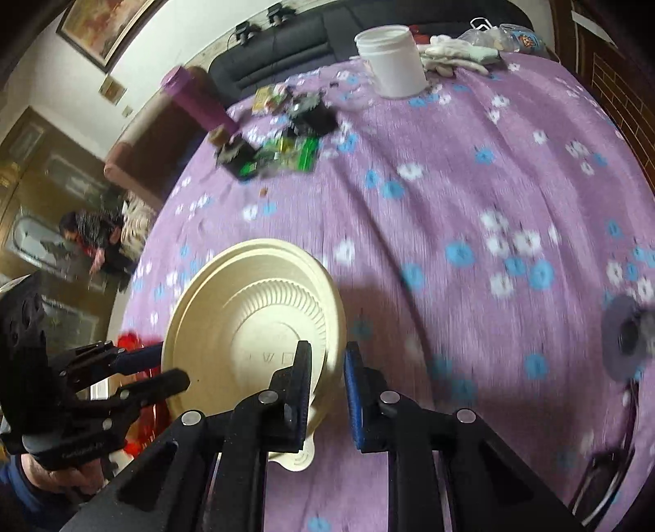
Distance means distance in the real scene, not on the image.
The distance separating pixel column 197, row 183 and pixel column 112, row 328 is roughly 2.77m.
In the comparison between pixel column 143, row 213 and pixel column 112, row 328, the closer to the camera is pixel column 143, row 213.
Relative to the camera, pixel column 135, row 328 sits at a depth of 0.35m.
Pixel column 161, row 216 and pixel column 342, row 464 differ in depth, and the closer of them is pixel column 342, row 464.
